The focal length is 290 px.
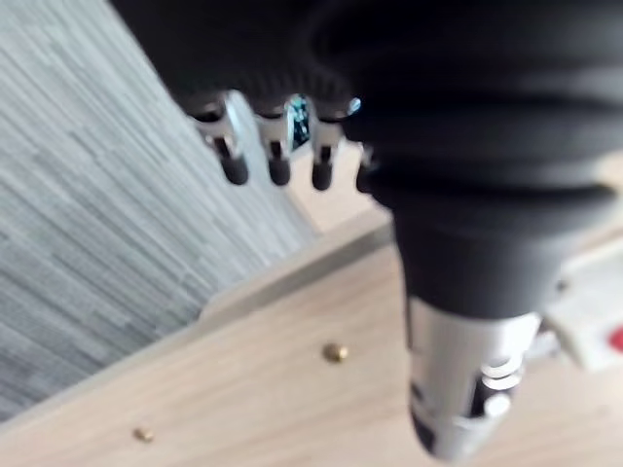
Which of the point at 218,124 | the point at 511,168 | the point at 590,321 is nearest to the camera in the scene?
the point at 511,168

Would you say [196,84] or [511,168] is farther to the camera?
[196,84]

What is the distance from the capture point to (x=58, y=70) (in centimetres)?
95.4

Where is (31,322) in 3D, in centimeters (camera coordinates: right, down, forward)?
(-62.2, 17.9, 63.1)

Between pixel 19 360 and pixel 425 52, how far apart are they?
33.92 inches

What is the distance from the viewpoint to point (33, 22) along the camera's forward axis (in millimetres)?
832

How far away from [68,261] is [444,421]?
3.168ft

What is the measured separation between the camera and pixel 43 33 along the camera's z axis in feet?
2.99

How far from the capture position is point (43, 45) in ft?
2.98

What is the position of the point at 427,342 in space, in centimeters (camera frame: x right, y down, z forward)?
(2.7, 2.6, 7.3)

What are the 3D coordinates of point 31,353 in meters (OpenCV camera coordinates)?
(-0.599, 0.237, 0.606)

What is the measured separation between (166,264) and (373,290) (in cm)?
109.5

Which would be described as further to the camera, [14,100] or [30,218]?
[14,100]

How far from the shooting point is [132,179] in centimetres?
110.1

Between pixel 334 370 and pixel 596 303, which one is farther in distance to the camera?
pixel 334 370

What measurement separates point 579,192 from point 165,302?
110.3 cm

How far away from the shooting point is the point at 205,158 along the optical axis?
162.9 cm

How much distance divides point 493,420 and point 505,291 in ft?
0.21

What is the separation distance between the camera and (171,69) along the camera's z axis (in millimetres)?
67

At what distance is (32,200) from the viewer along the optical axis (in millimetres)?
758

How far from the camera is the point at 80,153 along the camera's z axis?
950mm

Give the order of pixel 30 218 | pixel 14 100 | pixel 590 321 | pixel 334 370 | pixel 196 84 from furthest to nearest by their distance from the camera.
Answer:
pixel 14 100
pixel 30 218
pixel 334 370
pixel 590 321
pixel 196 84

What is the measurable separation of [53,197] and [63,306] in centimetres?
32.0
